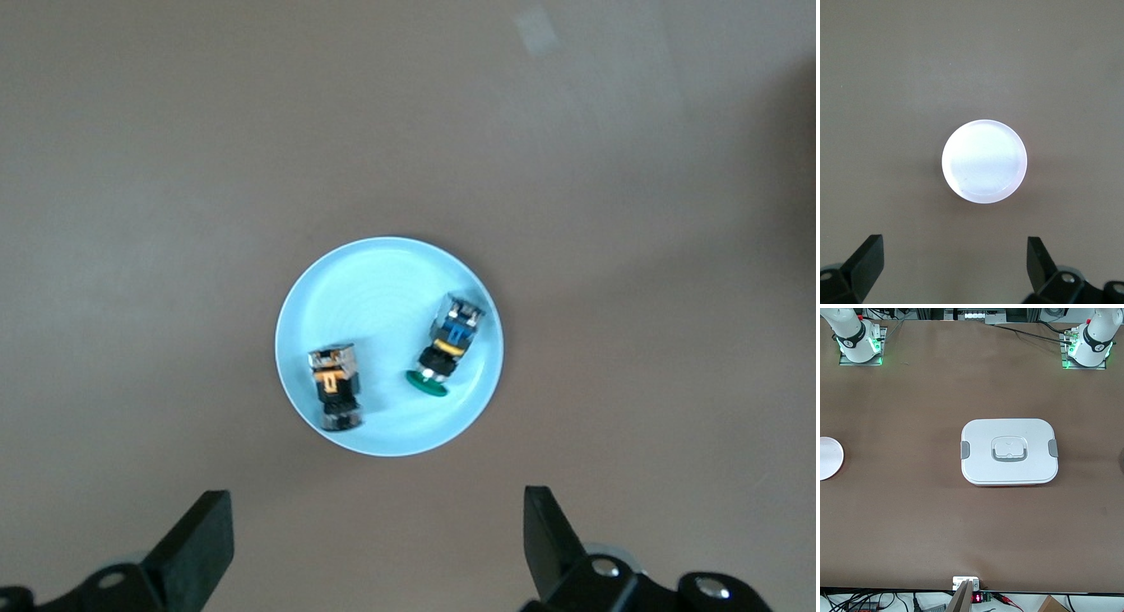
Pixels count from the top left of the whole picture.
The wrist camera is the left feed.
[INFO] sideways alignment to the orange switch near (334, 386): left 2.0 in
[INFO] TCP correction for the green cap near (448, 345): right 1.5 in, up 0.7 in
[INFO] required vertical end effector shift to the blue plate near (383, 300), wrist frame: up 2.0 in
[INFO] the blue plate near (383, 300) offset from the gripper tips along pointing direction: 9.8 in
